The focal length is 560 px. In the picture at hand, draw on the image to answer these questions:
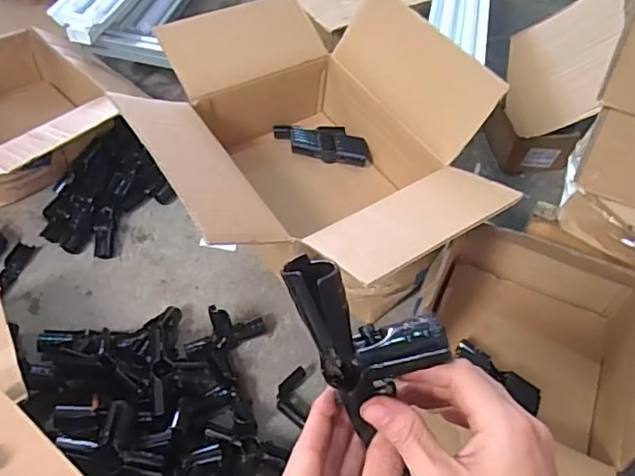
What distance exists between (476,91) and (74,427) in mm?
718

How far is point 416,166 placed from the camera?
0.895m

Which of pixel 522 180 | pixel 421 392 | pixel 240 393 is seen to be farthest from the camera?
pixel 522 180

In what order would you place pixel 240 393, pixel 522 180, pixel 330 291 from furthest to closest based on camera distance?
1. pixel 522 180
2. pixel 240 393
3. pixel 330 291

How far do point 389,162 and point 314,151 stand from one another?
0.428 feet

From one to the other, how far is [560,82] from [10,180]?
106.8 cm

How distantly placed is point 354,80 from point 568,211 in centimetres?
39.9

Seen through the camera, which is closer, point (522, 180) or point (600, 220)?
point (600, 220)

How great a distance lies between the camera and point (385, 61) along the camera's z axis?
33.80 inches

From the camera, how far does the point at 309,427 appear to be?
1.083 ft

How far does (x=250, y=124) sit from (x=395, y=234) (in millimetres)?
394

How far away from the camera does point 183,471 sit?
0.709 meters

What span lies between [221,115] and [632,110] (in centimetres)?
58.4

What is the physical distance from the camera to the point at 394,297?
3.010ft

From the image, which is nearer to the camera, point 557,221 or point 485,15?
point 557,221

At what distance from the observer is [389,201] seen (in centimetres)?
78.2

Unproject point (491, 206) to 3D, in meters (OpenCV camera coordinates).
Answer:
(0.217, -0.039, 0.705)

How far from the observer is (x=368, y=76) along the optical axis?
89.1 centimetres

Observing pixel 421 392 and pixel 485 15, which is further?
pixel 485 15

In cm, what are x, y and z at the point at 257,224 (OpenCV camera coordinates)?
(-7.5, -1.7, 69.8)

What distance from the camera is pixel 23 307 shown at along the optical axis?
3.014 feet

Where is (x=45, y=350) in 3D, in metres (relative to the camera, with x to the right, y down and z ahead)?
(-0.408, 0.170, 0.832)

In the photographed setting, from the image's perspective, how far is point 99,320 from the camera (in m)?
0.924
